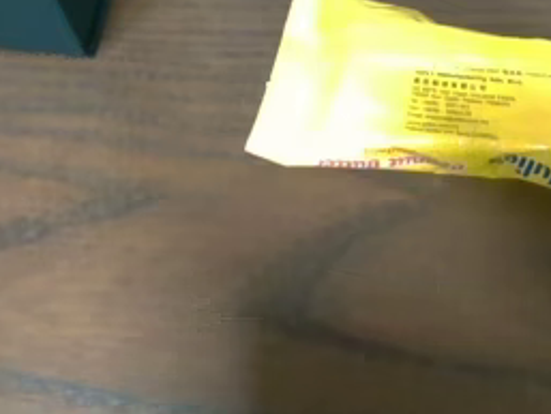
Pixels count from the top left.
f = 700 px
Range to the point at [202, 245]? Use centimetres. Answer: 21.2
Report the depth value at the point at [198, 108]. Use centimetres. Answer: 23.0
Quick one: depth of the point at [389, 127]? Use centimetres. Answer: 20.5
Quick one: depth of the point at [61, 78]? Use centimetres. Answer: 23.6
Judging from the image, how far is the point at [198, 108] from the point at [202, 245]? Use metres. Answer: 0.047
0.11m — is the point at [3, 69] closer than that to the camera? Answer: no
